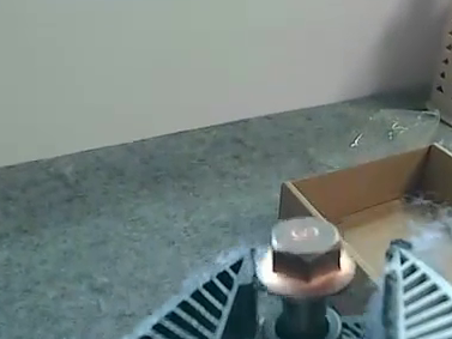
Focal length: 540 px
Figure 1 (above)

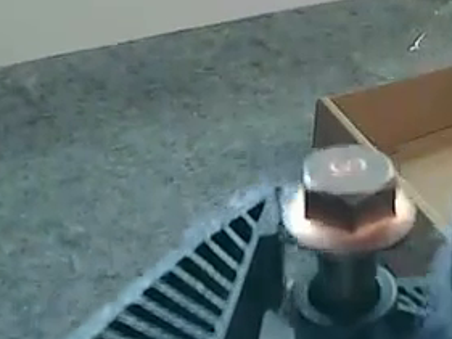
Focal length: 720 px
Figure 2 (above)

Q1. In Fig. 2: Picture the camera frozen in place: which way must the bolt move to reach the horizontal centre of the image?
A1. left

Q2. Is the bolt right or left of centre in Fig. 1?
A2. right

